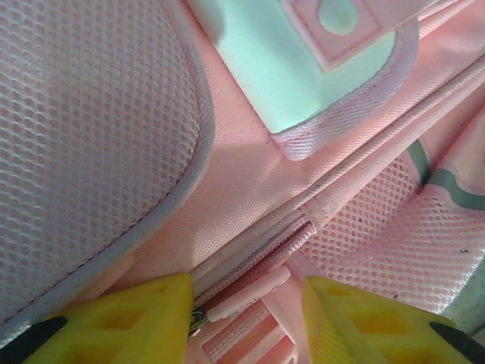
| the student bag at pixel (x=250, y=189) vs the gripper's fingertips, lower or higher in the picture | higher |
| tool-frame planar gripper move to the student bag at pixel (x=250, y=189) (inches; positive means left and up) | [0.0, 1.1] |
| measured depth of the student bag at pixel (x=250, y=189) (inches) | 3.7 |
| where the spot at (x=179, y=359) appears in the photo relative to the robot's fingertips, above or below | below |
